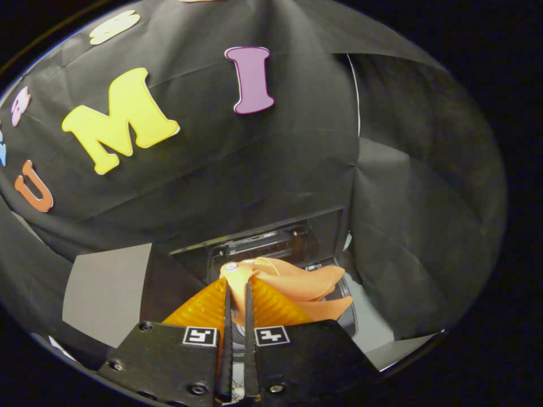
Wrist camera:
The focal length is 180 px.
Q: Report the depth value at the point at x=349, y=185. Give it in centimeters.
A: 68.7 centimeters
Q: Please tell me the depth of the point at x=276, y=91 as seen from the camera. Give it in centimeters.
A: 46.3 centimeters
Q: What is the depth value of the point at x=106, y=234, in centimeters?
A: 60.7 centimeters
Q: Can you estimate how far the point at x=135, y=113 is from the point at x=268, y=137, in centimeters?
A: 44.4 centimeters
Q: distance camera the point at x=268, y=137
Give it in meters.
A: 0.601 meters
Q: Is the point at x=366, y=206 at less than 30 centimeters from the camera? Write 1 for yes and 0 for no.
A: 0
